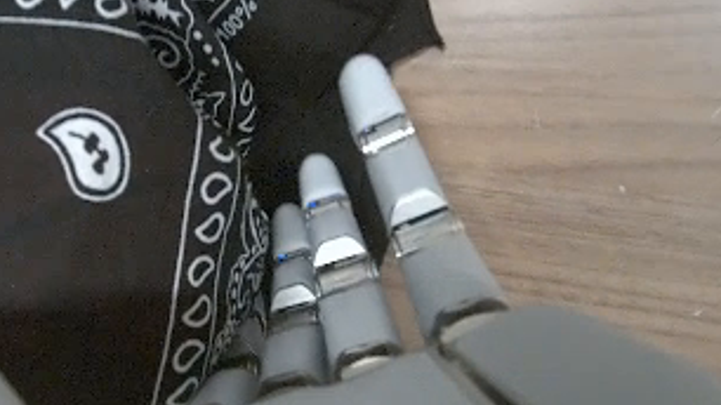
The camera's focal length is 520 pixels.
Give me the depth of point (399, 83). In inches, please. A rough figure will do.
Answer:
8
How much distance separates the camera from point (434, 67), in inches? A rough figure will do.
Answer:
8
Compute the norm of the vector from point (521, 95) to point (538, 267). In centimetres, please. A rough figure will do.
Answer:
6
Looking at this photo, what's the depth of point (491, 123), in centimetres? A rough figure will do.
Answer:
21
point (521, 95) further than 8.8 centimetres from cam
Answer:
Yes.
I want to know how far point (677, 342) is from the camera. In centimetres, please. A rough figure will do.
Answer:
21
